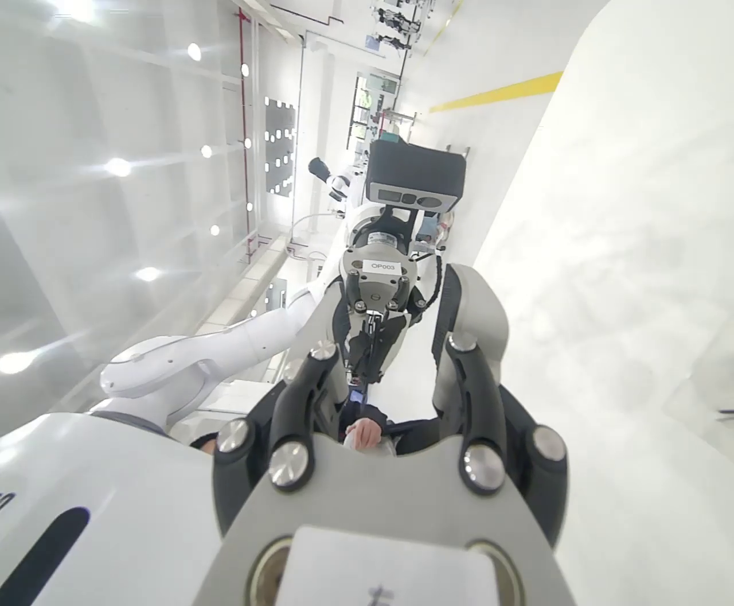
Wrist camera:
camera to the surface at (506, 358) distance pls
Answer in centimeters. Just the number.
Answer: 41.7
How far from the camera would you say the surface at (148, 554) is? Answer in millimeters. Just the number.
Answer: 241
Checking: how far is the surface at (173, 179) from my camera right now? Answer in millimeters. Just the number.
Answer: 4510
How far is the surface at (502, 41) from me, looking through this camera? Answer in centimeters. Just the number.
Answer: 228.1
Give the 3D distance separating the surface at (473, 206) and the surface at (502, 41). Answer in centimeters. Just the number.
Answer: 152.0
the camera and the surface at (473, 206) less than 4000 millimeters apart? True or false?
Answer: true
